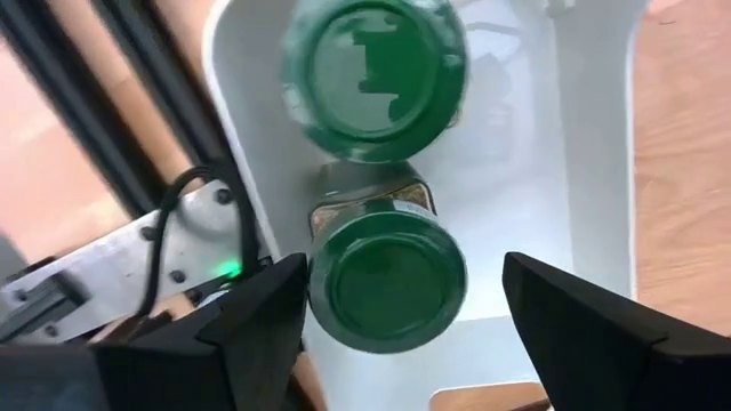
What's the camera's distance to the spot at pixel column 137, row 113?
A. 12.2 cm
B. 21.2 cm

B

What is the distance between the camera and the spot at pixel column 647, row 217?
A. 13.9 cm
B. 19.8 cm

B

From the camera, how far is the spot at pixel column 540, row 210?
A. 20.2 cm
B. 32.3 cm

A

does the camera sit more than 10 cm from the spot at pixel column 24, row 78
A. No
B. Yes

B

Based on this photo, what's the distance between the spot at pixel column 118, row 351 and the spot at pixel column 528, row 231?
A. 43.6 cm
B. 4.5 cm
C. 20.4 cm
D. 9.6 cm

C

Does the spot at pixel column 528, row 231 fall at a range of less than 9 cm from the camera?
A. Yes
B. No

B

